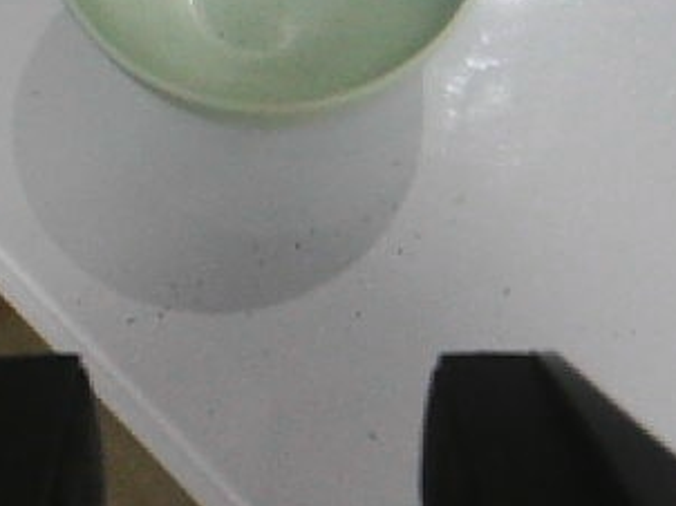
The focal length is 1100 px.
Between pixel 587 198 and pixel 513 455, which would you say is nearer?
pixel 513 455

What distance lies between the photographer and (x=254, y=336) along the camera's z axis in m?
0.34

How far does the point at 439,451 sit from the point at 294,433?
0.23 meters

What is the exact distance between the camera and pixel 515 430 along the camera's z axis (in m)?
0.10

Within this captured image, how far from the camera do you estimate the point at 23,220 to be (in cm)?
35.1

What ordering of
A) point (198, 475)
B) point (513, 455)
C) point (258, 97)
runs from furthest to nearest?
1. point (258, 97)
2. point (198, 475)
3. point (513, 455)

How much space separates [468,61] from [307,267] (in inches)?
3.60

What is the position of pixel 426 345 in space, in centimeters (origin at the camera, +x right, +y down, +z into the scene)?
(2.7, 2.8, 34.7)

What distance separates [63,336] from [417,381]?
110mm

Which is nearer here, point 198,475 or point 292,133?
point 198,475

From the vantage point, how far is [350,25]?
365mm

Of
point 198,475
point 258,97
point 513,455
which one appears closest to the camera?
point 513,455

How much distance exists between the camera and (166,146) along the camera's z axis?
36.1cm

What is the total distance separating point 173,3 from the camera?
0.37 meters

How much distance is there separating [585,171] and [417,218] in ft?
0.19

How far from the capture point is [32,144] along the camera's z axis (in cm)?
35.9

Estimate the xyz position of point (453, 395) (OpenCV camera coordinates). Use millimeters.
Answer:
(11, 13, 107)

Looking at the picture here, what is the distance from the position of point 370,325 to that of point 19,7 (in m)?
0.16

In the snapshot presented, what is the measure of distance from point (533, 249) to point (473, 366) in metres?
0.25

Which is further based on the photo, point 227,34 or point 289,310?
point 227,34

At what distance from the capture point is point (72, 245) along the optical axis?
0.35 m

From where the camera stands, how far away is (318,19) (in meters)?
0.37

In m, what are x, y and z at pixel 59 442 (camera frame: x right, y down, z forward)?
(-0.024, 0.016, 0.095)
